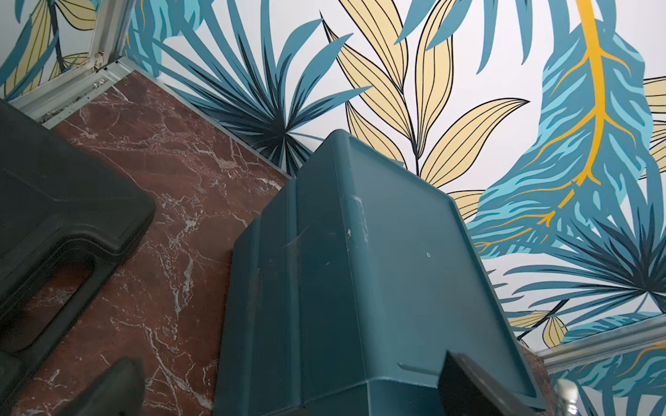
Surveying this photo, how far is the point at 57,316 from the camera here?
0.744 feet

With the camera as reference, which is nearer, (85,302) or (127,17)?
(85,302)

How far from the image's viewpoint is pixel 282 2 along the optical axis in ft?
1.440

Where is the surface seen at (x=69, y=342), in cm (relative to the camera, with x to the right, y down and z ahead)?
(-23.3, 11.1, 25.5)

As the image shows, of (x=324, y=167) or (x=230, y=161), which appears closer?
(x=324, y=167)

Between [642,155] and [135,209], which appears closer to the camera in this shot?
[135,209]

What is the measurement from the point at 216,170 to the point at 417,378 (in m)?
0.392

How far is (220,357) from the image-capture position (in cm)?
32.9

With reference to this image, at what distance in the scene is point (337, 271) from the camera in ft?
0.748

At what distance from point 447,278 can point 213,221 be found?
0.977ft

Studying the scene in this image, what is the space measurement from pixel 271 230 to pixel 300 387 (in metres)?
0.152

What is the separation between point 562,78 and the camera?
499 mm

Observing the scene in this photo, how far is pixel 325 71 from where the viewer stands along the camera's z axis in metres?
0.500

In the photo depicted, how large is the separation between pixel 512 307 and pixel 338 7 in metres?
0.752

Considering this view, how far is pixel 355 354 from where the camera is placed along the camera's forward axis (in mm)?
193

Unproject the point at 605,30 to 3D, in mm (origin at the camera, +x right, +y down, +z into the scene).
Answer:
(358, -223, 458)

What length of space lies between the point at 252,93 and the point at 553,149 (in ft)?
1.680

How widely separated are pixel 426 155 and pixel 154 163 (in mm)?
449

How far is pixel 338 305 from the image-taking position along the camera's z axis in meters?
0.216

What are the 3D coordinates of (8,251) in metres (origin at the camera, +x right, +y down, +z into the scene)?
(-0.241, 0.031, 0.206)

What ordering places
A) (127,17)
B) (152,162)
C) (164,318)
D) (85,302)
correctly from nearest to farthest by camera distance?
1. (85,302)
2. (164,318)
3. (152,162)
4. (127,17)

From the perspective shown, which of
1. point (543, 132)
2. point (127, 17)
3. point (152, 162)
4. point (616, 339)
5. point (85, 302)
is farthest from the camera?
point (616, 339)

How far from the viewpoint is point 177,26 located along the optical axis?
461 mm
